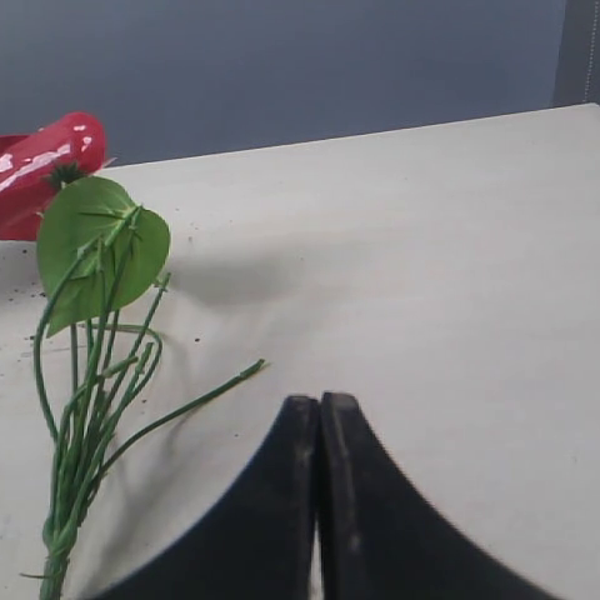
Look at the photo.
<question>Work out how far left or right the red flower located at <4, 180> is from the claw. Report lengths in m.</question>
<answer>0.212 metres to the left</answer>
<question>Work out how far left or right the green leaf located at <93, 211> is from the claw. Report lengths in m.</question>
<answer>0.133 metres to the left</answer>
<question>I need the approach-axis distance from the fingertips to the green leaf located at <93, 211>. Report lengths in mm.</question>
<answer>258 millimetres</answer>
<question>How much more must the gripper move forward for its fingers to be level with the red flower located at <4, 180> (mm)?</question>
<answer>317 millimetres</answer>
